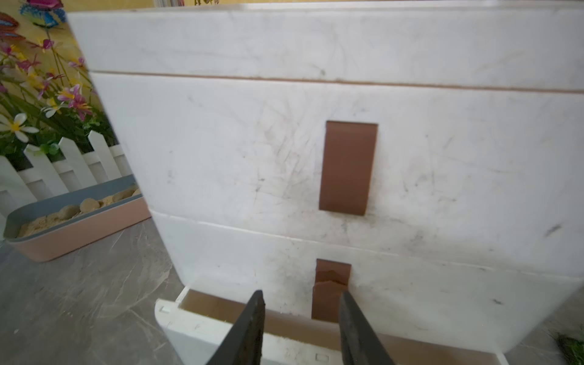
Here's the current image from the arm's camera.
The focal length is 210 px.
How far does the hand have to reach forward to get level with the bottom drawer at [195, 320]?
1.1 inches
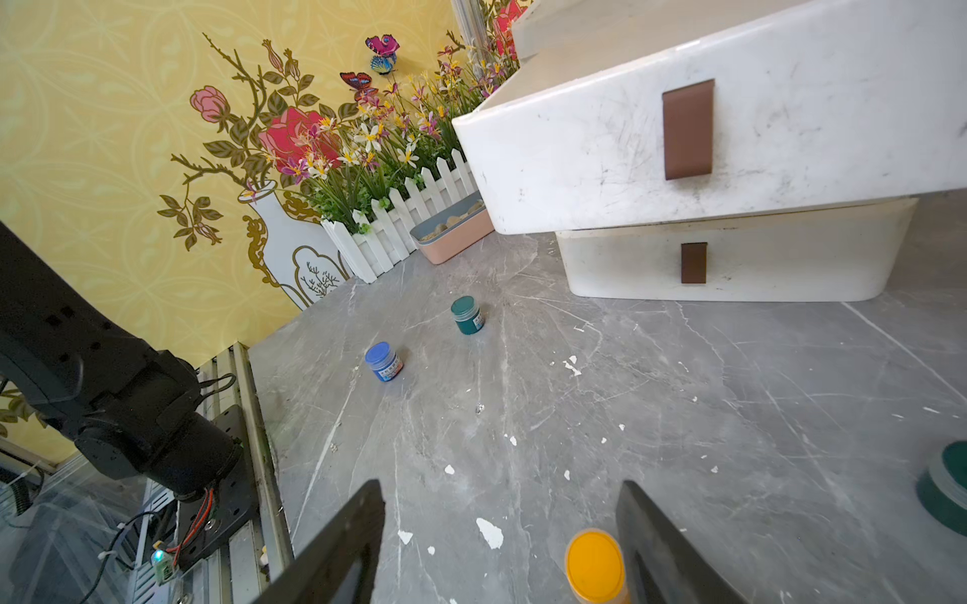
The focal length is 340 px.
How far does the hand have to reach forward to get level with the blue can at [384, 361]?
9.9 inches
